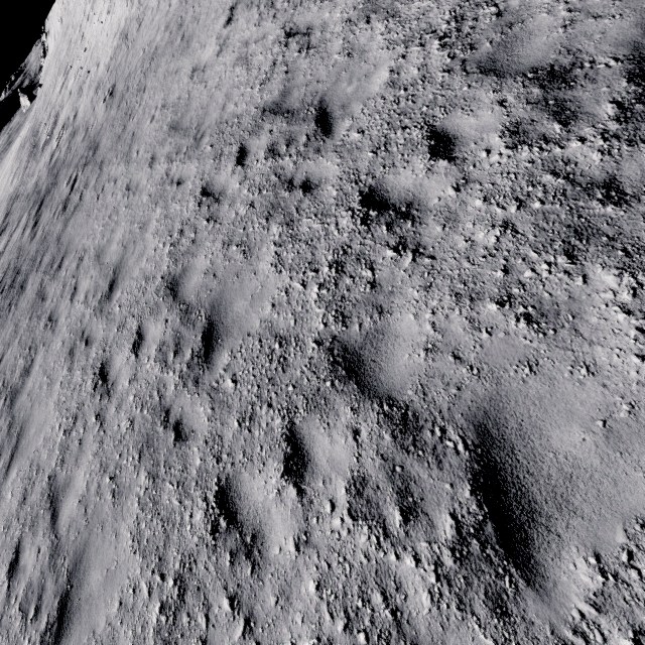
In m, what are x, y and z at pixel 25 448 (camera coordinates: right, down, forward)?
(-6.15, 2.62, 6.68)

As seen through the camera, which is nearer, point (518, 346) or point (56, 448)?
point (518, 346)

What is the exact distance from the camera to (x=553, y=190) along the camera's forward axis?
3.11m

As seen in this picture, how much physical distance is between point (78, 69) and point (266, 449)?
28582mm

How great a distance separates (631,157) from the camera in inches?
113

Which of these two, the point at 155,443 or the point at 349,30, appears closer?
the point at 155,443

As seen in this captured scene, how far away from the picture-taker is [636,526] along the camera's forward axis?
2072mm

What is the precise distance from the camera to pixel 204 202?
260 inches

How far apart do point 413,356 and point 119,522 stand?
4.62 meters

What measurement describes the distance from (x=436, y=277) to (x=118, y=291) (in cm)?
683

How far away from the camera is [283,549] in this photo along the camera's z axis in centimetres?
318

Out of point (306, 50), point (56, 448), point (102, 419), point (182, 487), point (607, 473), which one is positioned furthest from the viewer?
point (306, 50)

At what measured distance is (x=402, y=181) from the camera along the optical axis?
4.12 metres

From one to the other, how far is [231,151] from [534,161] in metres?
5.70

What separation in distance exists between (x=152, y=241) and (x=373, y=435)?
258 inches

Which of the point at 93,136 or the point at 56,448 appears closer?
the point at 56,448

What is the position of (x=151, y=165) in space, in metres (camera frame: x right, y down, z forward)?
(-4.68, -4.29, 8.84)

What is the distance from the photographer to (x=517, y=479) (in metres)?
2.46

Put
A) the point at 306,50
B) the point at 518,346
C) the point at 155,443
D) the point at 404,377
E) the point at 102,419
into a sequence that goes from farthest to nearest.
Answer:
the point at 306,50 > the point at 102,419 > the point at 155,443 > the point at 404,377 > the point at 518,346

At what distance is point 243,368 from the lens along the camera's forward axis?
436 centimetres

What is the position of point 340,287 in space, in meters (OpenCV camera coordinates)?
(0.22, -0.43, 4.02)

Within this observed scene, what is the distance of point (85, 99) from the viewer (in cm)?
1664

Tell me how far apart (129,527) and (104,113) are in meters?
16.4
